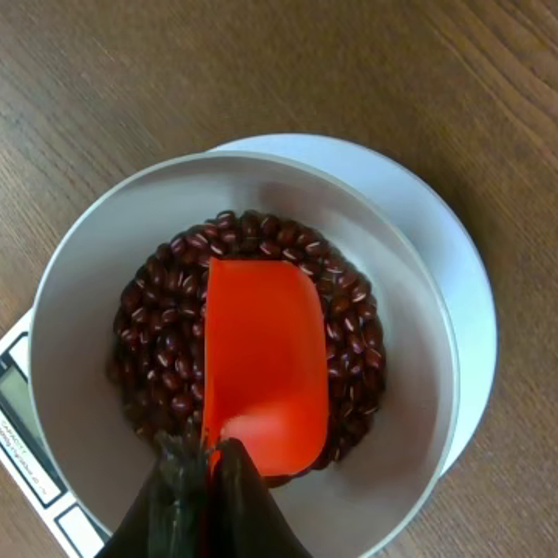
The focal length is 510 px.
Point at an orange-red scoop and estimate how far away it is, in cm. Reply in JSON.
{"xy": [267, 347], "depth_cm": 10.8}
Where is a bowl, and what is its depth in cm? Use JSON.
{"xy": [349, 504], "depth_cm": 14.8}
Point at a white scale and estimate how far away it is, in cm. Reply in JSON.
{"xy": [419, 211], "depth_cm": 16.5}
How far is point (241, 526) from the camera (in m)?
0.061
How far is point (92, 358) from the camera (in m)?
0.176
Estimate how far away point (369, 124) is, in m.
0.205
